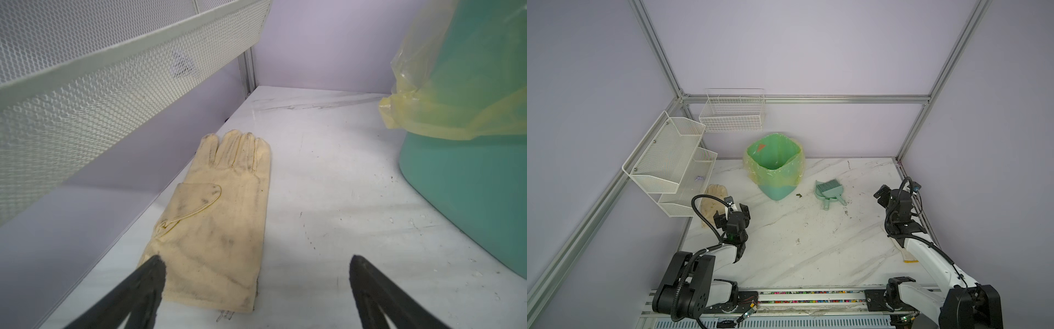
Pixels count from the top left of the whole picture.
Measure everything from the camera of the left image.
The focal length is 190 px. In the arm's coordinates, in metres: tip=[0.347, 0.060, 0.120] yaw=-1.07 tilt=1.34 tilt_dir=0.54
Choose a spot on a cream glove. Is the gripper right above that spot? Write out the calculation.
Cream glove: at (222, 205)
Spot straight below the gripper: (273, 320)
Offset right in the image ≈ -0.058 m
Offset up in the image ≈ 0.113 m
Image right, in the arm's axes = (cos(yaw), sin(yaw)) = (cos(-1.07), sin(-1.07)) = (0.480, -0.877)
Image up, in the arm's axes = (-sin(yaw), cos(yaw)) = (0.877, 0.480)
Move = offset right × image right + offset up × image up = -0.058 × (0.480, -0.877) + 0.113 × (0.877, 0.480) = (0.071, 0.105) m
Goal = tip + move = (0.347, 0.060) + (0.071, 0.105) = (0.418, 0.165) m
Length of the move = √(0.071² + 0.105²) = 0.127 m
Lined up (within 0.02 m)? 0.127 ≥ 0.02, so no
